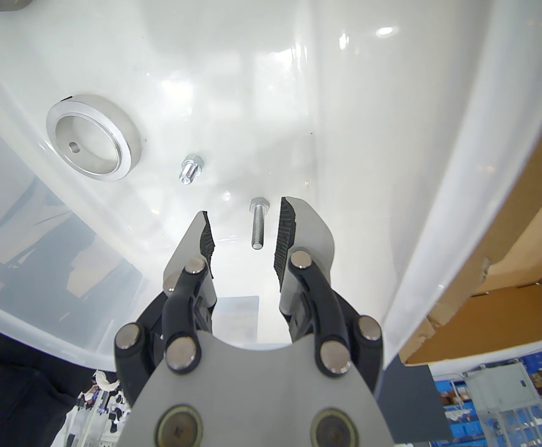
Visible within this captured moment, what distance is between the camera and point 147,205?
16.1cm

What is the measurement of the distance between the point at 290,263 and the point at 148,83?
11.4 centimetres

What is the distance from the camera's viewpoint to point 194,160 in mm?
128

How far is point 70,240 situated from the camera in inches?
6.58

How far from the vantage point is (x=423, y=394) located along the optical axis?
64.7cm

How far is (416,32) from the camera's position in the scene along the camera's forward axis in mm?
81

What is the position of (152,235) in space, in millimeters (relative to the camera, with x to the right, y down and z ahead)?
(-99, 16, 185)

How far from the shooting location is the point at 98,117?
0.107 meters

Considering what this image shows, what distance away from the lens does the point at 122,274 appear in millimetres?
198

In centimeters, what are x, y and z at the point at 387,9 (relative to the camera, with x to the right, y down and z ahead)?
(5.4, -8.8, 7.7)

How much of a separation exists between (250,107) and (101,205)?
14.3 cm

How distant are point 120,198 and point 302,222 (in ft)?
0.460

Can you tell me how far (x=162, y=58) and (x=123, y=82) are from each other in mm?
26

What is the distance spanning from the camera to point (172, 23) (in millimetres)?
84

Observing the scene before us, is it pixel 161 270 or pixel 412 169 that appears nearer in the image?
pixel 412 169

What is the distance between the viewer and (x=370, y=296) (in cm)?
24.7

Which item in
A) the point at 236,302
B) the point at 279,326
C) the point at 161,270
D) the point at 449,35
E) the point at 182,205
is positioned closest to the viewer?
the point at 449,35

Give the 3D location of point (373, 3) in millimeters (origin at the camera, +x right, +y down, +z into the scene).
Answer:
(48, -90, 76)

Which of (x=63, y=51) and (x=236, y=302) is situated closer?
(x=63, y=51)

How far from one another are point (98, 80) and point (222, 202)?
9.7cm

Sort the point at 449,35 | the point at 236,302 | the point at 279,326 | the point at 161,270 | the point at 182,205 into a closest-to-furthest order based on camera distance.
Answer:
1. the point at 449,35
2. the point at 182,205
3. the point at 161,270
4. the point at 236,302
5. the point at 279,326
